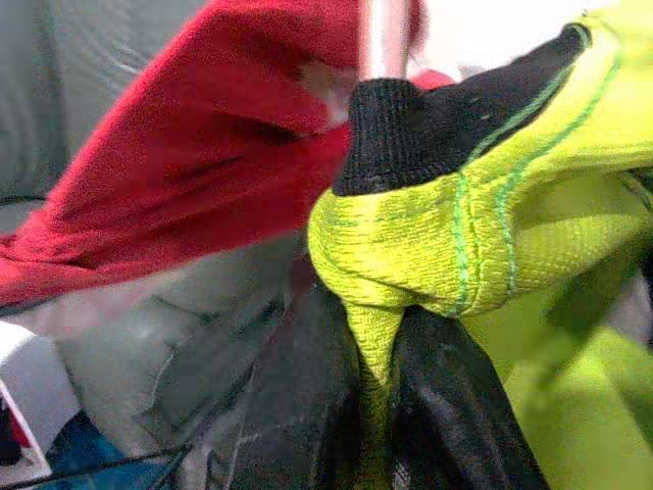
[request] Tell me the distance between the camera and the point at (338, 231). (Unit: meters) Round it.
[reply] 0.07
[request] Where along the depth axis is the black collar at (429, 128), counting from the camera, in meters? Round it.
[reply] 0.07
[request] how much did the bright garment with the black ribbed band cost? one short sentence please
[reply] i can't tell its price from the photo.
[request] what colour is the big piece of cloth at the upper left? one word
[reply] red
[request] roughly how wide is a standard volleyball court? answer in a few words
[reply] about 9 metres
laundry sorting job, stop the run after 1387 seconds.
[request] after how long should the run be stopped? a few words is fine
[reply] after 1387 seconds
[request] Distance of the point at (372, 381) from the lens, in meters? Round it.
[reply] 0.07
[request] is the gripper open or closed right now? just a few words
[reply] closed, pinching some fabric
